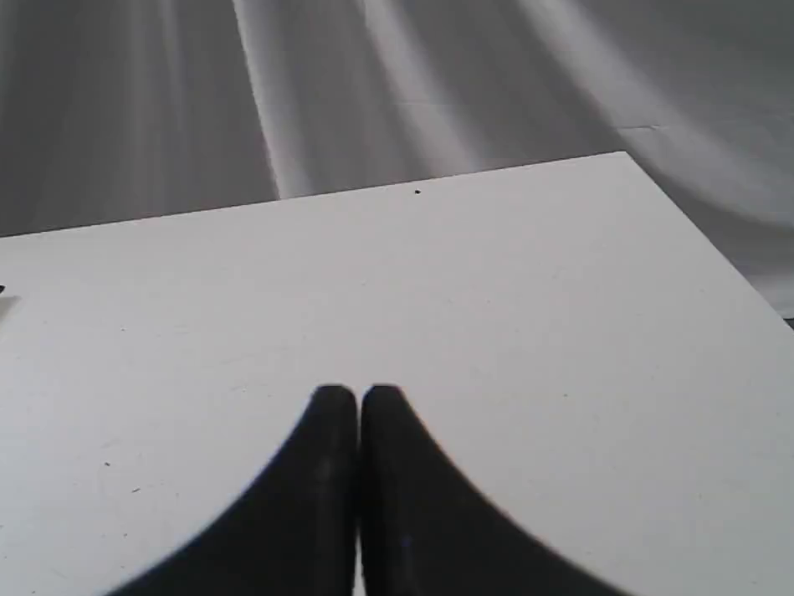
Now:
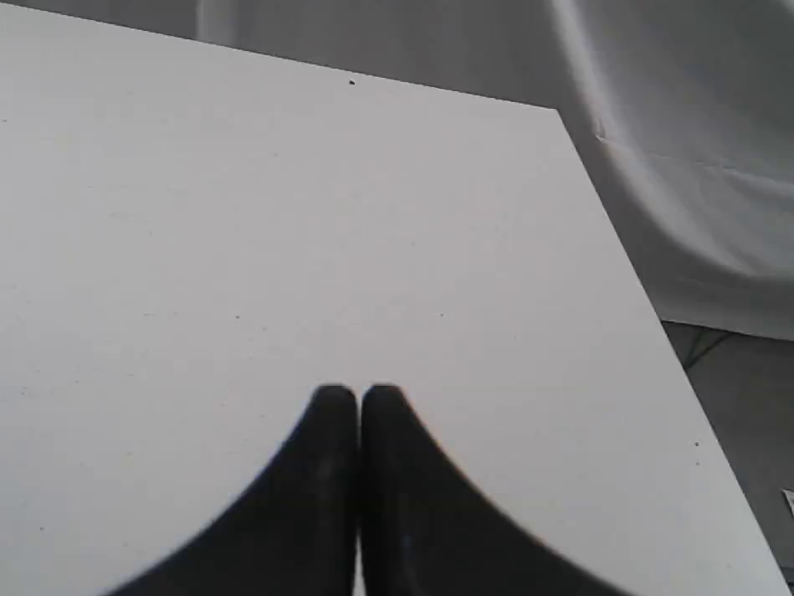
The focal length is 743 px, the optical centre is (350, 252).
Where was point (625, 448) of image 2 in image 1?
[791, 483]
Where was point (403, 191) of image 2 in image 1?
[488, 281]
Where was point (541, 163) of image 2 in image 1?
[619, 210]
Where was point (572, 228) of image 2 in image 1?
[669, 265]
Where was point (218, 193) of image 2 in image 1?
[317, 337]
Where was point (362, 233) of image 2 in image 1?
[459, 335]
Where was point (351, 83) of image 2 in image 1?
[416, 192]
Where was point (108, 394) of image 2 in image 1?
hidden
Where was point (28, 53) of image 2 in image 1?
[129, 262]
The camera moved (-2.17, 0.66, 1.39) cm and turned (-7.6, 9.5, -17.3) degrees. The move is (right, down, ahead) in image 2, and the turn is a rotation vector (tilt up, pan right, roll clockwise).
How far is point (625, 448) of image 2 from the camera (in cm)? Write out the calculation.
Match in image 1: (791, 483)
Lens distortion: small
Without the rotation = (791, 483) rotated by (7.6, -9.5, 17.3) degrees = (563, 457)
Parallax in x = 563 - 625 = -62 px
Pixels from centre = 563 - 350 = 213 px
Depth = (focal length * move right - pixels from centre * move ahead) / parallax = (743 * (-2.17) - 213 * 1.39) / (-62) = (-1612.31 - 296.07) / (-62) = -1908.38 / (-62) = 30.8 cm
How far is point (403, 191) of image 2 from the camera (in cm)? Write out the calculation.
Match in image 1: (488, 281)
Lens distortion: small
Without the rotation = (488, 281) rotated by (7.6, -9.5, 17.3) degrees = (365, 205)
Parallax in x = 365 - 403 = -38 px
Pixels from centre = 365 - 350 = 15 px
Depth = (focal length * move right - pixels from centre * move ahead) / parallax = (743 * (-2.17) - 15 * 1.39) / (-38) = (-1612.31 - 20.85) / (-38) = -1633.16 / (-38) = 43.0 cm
